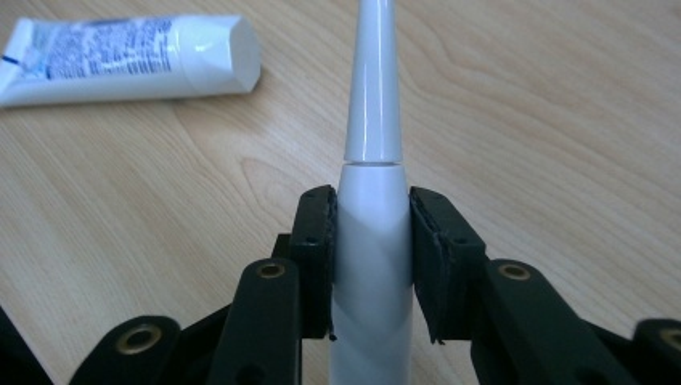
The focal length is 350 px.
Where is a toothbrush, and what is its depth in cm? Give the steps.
Position in the image: (371, 268)
Endpoints: (337, 191), (407, 194)
Apparent span = sqrt((407 - 337)^2 + (194 - 191)^2) = 70 px
Physical span ≈ 1.9 cm
Distance = focal length * physical span / apparent span = 350 * 1.9 / 70 = 9.5 cm
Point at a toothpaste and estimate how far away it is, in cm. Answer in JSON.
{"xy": [171, 56], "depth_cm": 16.4}
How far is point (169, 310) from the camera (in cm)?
16.2
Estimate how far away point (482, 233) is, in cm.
16.5
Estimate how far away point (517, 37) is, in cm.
19.6
